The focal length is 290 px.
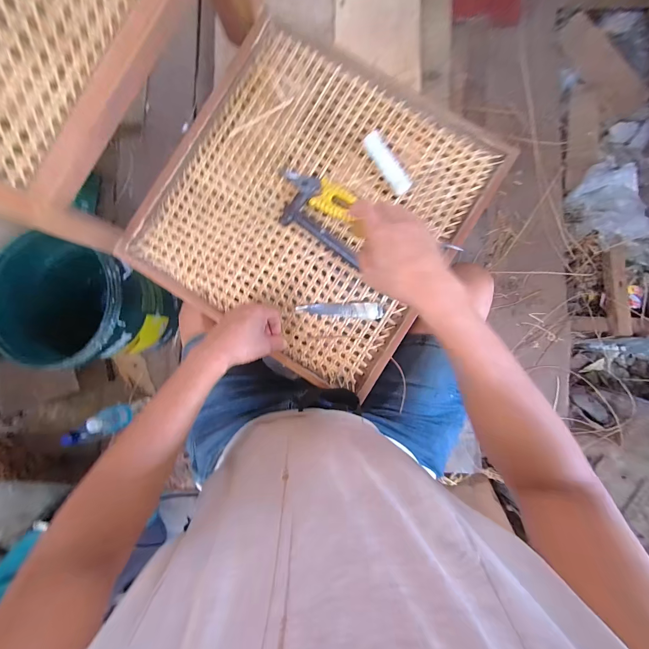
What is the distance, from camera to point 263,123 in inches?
19.06

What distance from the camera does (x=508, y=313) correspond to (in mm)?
889

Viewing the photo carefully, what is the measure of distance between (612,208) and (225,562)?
4.887ft

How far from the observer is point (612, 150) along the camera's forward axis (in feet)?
3.737

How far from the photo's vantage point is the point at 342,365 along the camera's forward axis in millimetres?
470

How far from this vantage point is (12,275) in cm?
66.4

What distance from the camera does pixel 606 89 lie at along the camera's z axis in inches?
42.28

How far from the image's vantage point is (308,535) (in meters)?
0.221

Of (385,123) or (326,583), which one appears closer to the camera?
(326,583)

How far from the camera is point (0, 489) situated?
0.752 metres

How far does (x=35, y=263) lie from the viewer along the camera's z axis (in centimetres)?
70.3

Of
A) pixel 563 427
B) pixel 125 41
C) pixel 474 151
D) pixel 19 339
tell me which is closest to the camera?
pixel 563 427

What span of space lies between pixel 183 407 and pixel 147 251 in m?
0.309

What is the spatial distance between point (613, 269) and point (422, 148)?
39.07 inches

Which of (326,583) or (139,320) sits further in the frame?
(139,320)

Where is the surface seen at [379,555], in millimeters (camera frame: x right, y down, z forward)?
(39, 164, 208)

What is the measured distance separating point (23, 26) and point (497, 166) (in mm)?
595

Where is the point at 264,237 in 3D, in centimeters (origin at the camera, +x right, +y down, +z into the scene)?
(-9.8, -14.3, 47.9)

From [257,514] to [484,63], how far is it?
4.844 feet

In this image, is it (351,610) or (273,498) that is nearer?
(351,610)

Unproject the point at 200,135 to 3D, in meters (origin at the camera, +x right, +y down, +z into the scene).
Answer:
(-0.205, -0.314, 0.485)

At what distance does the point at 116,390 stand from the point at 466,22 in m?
1.813

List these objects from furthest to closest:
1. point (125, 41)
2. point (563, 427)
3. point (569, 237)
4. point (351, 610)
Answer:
point (569, 237) → point (125, 41) → point (563, 427) → point (351, 610)
